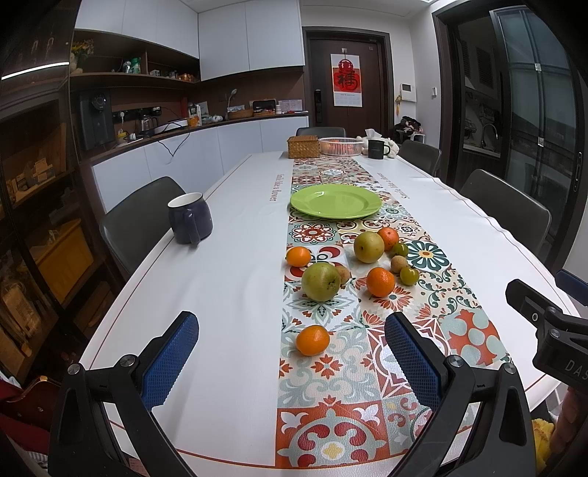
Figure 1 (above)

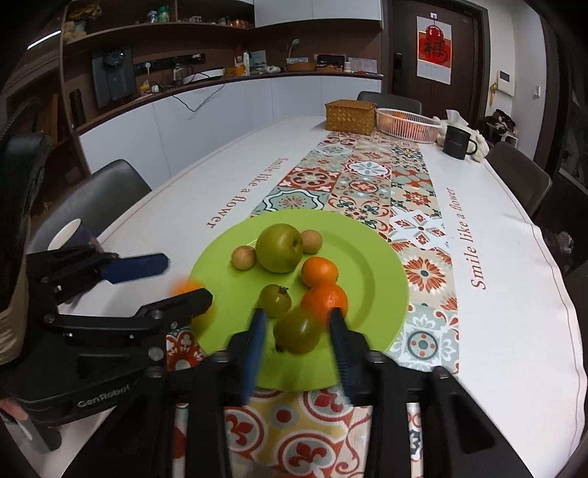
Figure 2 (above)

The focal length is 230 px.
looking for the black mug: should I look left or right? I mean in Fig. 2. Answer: right
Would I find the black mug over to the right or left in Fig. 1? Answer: left
